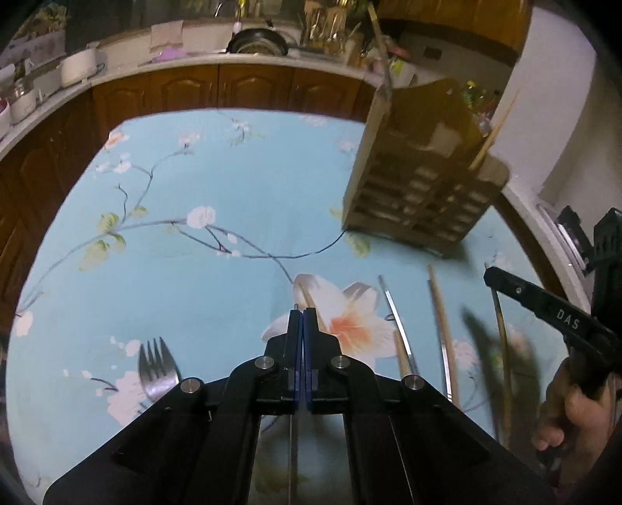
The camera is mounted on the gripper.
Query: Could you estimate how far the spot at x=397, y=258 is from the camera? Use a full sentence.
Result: Relative to the camera, the spot at x=397, y=258 sits at a depth of 23.8 cm.
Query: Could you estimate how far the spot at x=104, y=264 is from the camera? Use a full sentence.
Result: The image puts the spot at x=104, y=264 at a depth of 16.9 cm.
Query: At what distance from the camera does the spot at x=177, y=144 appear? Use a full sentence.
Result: From the lens, the spot at x=177, y=144 is about 30.7 cm away.
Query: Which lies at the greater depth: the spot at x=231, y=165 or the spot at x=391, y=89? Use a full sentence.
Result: Of the spot at x=231, y=165 and the spot at x=391, y=89, the one farther from the camera is the spot at x=231, y=165.
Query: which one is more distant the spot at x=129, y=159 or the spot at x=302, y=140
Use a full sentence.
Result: Of the spot at x=129, y=159 and the spot at x=302, y=140, the more distant from the viewpoint is the spot at x=302, y=140.
